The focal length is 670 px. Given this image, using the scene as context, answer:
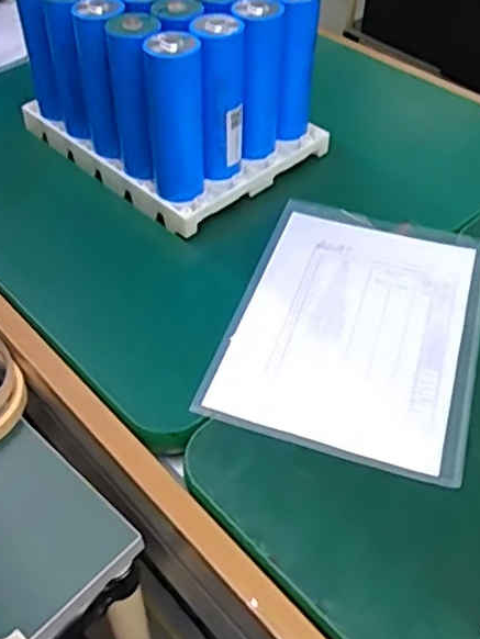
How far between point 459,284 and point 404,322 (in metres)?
0.06

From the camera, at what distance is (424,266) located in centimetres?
52.4

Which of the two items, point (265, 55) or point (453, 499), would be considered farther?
point (265, 55)

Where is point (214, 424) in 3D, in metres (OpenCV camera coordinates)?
(-0.016, 0.065, 0.419)

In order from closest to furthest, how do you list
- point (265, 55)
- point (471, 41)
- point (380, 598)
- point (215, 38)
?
point (380, 598)
point (215, 38)
point (265, 55)
point (471, 41)

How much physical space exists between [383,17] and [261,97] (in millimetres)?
1925

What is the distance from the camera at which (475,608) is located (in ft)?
1.14

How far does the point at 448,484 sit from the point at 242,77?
0.32m

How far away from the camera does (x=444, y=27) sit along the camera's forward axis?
7.038 feet

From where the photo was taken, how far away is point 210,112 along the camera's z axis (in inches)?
19.72

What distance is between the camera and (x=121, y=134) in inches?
21.32

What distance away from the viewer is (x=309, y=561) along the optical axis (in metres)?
0.37

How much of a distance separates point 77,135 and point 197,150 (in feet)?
0.45

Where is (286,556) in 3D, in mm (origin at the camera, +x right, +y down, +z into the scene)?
(25, 127, 367)

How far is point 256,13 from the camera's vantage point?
500 mm

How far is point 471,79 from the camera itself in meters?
2.18

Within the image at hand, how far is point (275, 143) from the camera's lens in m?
0.58

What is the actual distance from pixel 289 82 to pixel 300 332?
0.718 ft

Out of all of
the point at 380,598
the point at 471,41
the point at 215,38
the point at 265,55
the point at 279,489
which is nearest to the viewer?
the point at 380,598

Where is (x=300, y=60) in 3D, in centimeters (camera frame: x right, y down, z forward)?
(4.9, -21.1, 54.7)

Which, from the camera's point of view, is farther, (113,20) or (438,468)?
(113,20)

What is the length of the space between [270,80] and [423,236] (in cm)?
17.6

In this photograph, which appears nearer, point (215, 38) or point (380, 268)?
point (215, 38)
